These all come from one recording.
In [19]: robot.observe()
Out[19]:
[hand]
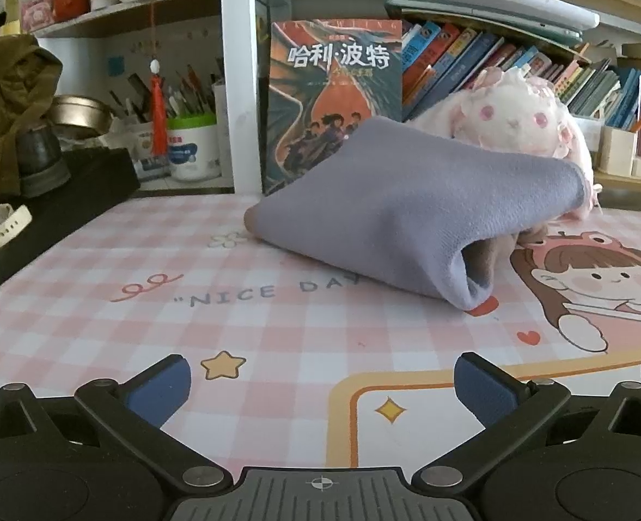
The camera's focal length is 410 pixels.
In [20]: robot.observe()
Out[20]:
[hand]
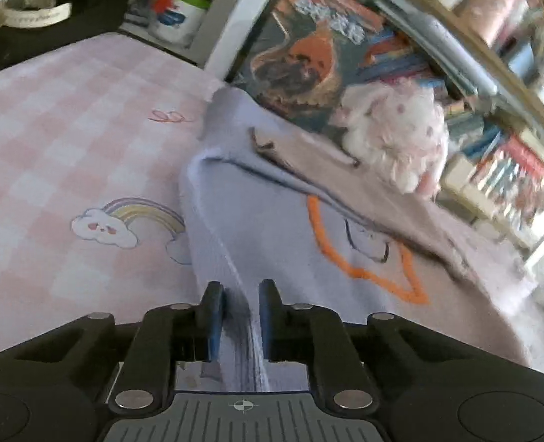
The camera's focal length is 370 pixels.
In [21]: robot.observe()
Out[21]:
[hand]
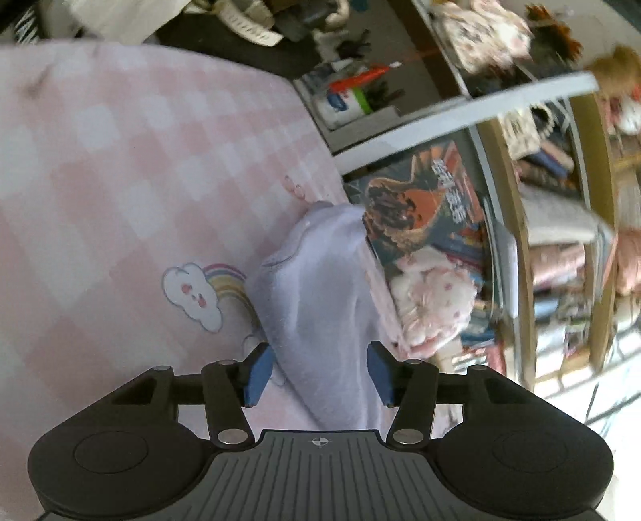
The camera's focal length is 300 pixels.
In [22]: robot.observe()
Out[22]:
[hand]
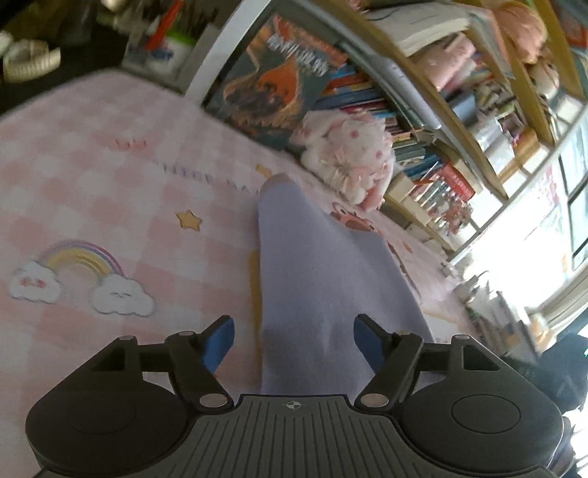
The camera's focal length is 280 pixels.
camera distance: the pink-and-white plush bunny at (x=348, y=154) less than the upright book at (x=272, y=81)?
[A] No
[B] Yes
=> [A]
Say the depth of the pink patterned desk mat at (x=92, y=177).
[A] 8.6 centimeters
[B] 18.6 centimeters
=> [B]
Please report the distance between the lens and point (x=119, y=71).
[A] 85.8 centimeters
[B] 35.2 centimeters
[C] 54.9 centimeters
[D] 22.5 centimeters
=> [B]
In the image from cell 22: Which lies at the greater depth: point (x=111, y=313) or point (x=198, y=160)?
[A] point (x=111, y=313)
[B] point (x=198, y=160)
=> [B]
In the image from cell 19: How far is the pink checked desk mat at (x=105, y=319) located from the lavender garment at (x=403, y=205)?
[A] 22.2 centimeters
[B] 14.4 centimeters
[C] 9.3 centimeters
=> [A]
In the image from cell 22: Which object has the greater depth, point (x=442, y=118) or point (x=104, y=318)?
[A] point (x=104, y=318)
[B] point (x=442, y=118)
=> [B]
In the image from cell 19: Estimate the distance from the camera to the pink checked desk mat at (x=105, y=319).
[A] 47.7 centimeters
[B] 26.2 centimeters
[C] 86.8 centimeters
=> [B]
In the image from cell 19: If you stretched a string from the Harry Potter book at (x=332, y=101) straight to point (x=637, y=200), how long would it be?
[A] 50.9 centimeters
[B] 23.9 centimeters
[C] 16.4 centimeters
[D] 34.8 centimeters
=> [A]
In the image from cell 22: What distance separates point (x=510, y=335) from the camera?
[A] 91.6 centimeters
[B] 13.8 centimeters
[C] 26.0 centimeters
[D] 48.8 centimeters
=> [D]
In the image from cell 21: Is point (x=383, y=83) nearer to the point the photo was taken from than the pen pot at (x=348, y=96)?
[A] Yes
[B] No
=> [B]
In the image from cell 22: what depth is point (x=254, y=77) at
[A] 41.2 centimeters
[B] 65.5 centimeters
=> [A]
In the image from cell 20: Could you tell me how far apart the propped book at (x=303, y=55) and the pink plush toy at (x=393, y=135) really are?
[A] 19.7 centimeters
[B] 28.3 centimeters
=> [A]
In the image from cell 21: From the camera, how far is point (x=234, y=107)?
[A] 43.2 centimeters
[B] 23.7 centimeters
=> [B]
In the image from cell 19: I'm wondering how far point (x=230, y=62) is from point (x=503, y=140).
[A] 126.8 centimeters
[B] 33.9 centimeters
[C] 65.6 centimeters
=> [B]
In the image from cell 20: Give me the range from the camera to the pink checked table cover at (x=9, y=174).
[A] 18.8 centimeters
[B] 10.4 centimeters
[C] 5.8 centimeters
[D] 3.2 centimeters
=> [A]
